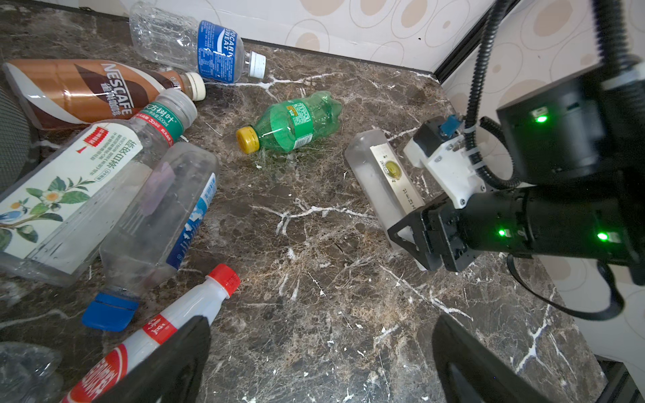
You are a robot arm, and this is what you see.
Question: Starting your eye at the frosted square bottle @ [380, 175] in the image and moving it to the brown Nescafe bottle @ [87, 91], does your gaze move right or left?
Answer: Left

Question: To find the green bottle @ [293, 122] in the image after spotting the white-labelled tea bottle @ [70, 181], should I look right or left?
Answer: Right

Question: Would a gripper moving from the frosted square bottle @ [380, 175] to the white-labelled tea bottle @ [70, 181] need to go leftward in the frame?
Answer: Yes

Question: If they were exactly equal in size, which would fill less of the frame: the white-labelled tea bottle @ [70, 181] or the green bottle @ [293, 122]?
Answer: The green bottle

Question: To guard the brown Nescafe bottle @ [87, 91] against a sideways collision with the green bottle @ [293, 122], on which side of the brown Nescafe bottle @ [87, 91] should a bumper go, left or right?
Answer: Right

